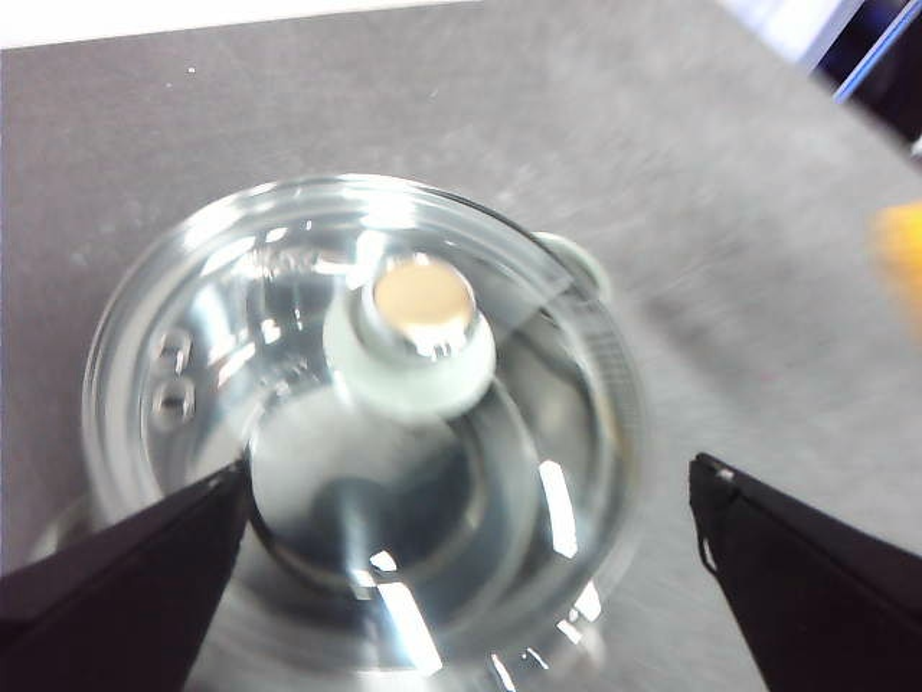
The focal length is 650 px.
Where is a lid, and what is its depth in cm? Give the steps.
Pixel: (418, 381)
Opposite edges: (85, 432), (638, 432)
Span in the image = 638 - 85 = 553 px
True span: about 23.4 cm
Distance = focal length * true span / span in the image = 650 * 23.4 / 553 = 27.5 cm
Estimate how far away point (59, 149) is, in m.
0.48
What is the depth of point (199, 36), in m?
0.59
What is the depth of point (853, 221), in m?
0.68
